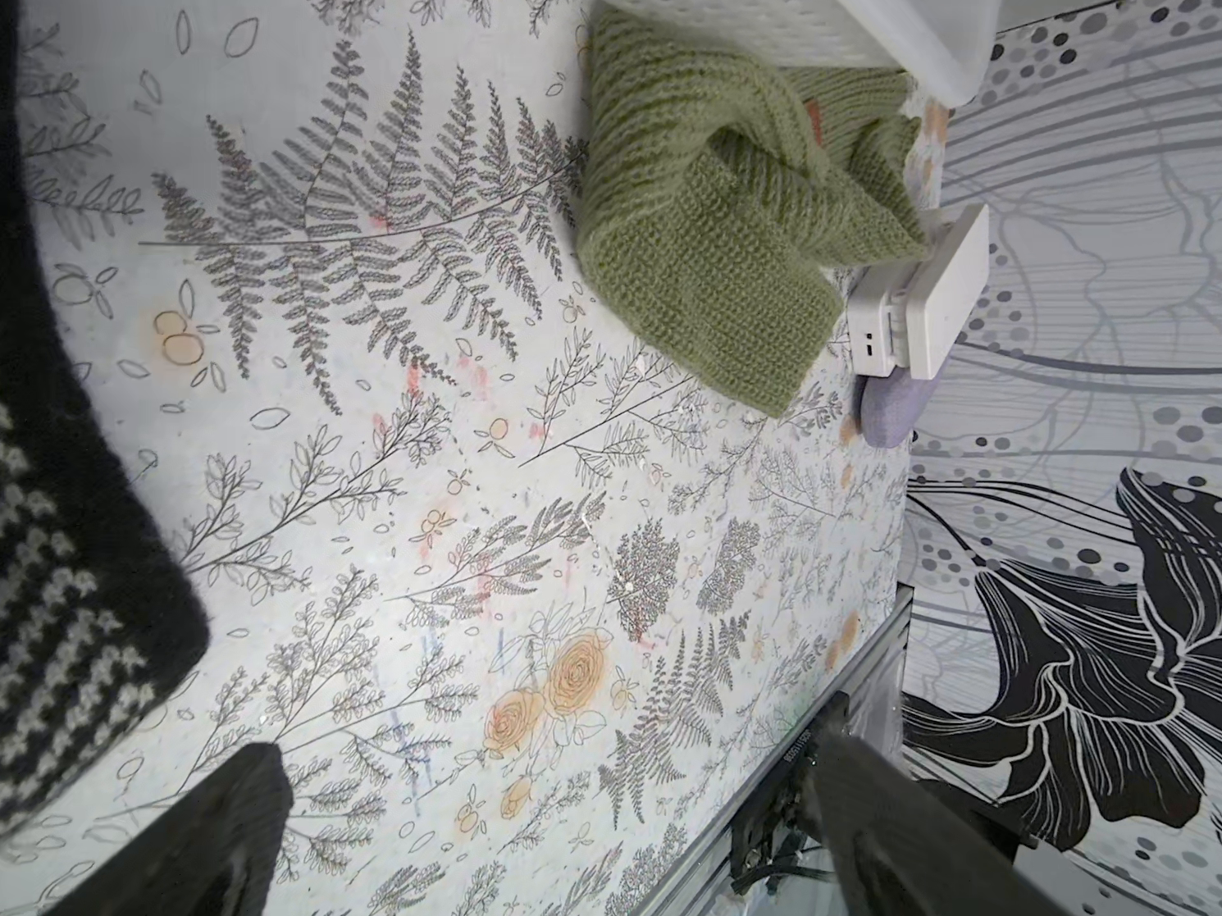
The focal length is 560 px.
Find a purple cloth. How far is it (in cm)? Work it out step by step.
Location: (895, 395)
Edges: (895, 446), (902, 367)
Apparent size = √((902 − 895)² + (446 − 367)²) = 79 px
True size ≈ 6.1 cm
Distance = focal length × true size / apparent size = 560 × 6.1 / 79 = 43.2 cm
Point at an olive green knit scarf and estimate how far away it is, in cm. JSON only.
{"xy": [742, 184], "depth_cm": 25.3}
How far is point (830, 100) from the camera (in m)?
0.337
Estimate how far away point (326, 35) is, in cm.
15.5
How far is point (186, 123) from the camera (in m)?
0.137
